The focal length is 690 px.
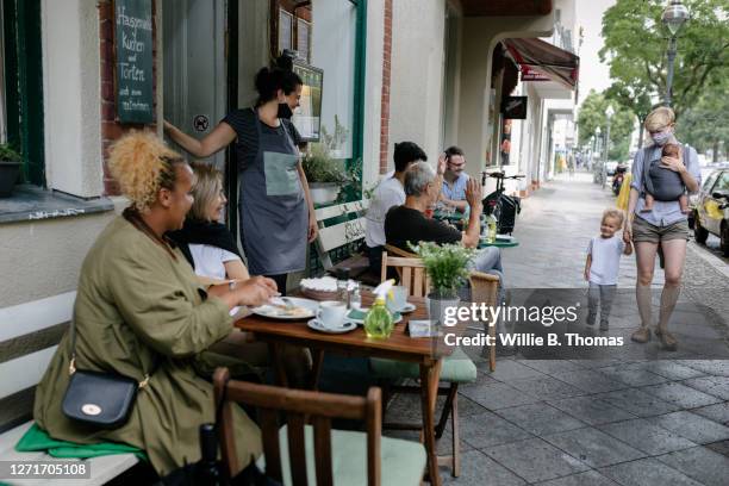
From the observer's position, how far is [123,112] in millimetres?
3283

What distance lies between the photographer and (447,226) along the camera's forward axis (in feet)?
14.6

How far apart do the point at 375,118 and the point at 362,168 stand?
0.55m

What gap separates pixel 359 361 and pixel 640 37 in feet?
84.6

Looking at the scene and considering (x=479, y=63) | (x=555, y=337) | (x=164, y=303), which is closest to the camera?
(x=164, y=303)

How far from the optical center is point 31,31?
3.13 meters

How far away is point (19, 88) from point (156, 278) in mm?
1429

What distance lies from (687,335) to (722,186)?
8768 mm

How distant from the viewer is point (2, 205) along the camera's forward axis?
111 inches

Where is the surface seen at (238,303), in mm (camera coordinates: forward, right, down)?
(2717, -496, 238)

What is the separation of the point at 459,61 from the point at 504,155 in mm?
7533

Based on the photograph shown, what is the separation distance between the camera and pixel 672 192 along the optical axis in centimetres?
544

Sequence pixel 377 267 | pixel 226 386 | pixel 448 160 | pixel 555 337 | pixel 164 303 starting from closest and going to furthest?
pixel 226 386 → pixel 164 303 → pixel 377 267 → pixel 555 337 → pixel 448 160

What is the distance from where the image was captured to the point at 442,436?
12.7 ft

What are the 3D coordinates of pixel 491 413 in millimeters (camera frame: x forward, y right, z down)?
(4215, 777, 1048)

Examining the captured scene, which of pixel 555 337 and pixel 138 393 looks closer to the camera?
pixel 138 393

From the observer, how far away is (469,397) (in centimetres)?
448

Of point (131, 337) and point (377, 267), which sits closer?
point (131, 337)

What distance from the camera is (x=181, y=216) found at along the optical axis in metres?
2.59

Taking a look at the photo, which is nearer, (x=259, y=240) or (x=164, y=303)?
(x=164, y=303)

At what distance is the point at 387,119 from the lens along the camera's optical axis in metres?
7.53

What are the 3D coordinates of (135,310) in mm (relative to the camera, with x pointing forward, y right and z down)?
(2324, -775, 227)

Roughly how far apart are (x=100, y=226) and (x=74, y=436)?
1113 mm
